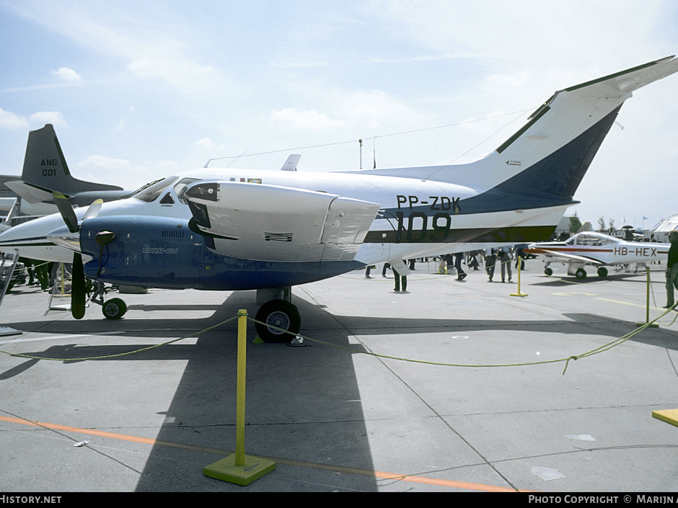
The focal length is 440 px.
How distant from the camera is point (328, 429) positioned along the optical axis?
3.97 meters

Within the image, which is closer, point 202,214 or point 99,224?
point 202,214

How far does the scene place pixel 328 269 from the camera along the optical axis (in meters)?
7.59

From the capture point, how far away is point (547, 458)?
3405 mm

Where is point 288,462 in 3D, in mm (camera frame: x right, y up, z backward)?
(-383, -1578, -3351)

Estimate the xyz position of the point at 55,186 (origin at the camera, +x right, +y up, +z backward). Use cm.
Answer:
(-1314, 311, -2075)

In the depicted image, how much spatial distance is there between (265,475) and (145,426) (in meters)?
1.48

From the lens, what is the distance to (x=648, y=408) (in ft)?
14.7

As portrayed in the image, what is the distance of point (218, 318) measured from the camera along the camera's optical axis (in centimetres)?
979

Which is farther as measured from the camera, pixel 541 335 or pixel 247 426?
pixel 541 335

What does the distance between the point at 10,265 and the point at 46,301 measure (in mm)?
4594

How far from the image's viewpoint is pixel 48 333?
803cm

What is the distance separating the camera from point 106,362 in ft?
20.3

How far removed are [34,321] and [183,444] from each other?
295 inches

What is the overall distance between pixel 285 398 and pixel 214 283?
3242 millimetres

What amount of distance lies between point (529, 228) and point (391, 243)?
3.32 m

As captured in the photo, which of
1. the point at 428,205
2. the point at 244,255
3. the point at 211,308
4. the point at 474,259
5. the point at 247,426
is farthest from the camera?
the point at 474,259

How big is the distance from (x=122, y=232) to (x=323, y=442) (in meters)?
5.19

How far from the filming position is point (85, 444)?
3.64m

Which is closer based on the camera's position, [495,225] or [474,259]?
[495,225]

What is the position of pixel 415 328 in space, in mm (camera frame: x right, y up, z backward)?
(1499, -1476, -8708)

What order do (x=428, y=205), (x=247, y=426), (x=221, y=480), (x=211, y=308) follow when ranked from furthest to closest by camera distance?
(x=211, y=308), (x=428, y=205), (x=247, y=426), (x=221, y=480)

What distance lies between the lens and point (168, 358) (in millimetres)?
6431
